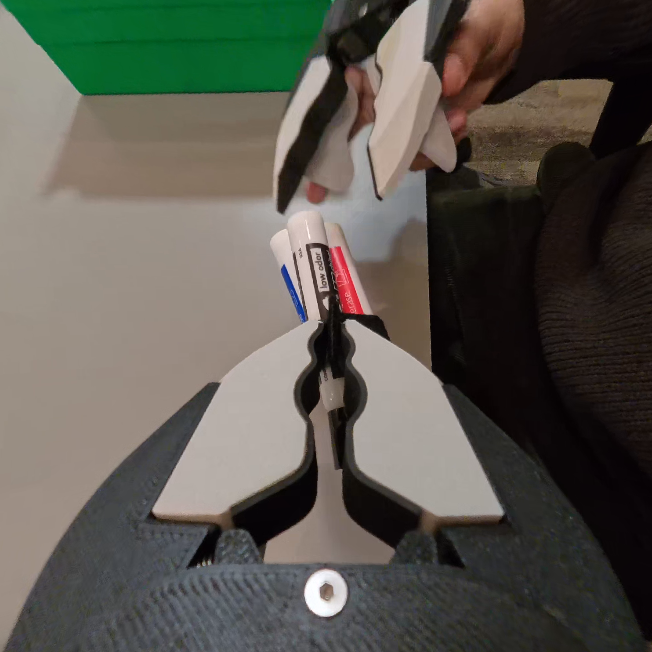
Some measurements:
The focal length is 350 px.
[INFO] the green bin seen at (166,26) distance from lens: 34 cm.
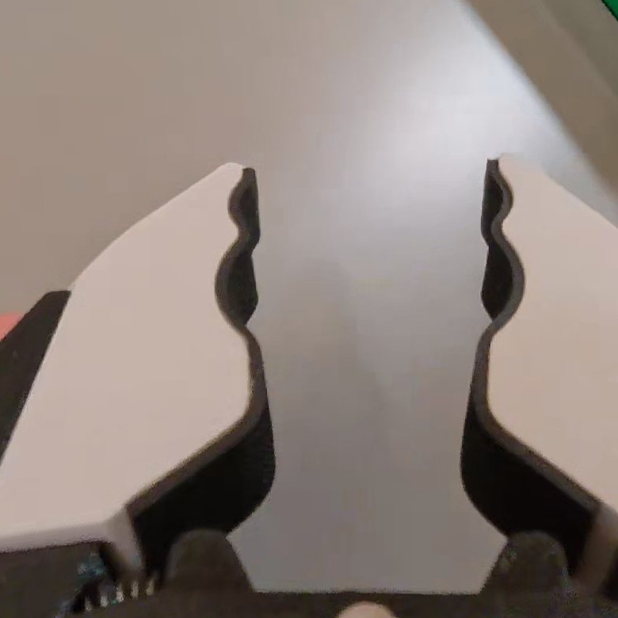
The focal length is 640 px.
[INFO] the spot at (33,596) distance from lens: 6 cm.
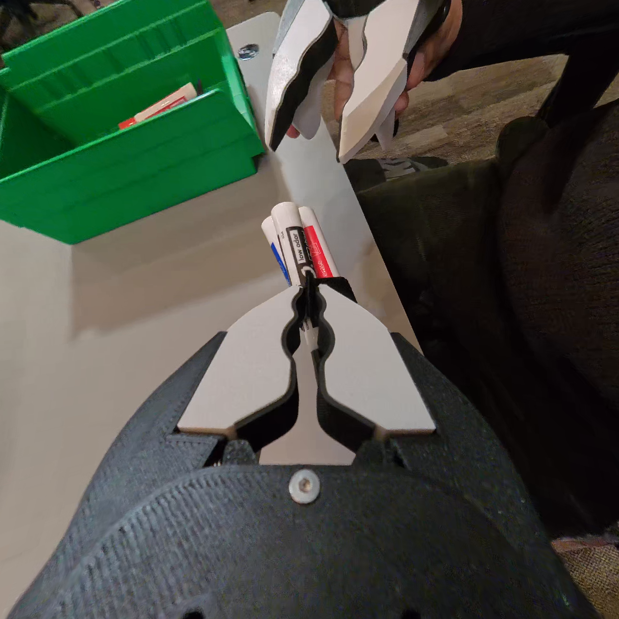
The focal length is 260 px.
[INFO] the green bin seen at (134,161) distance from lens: 26 cm.
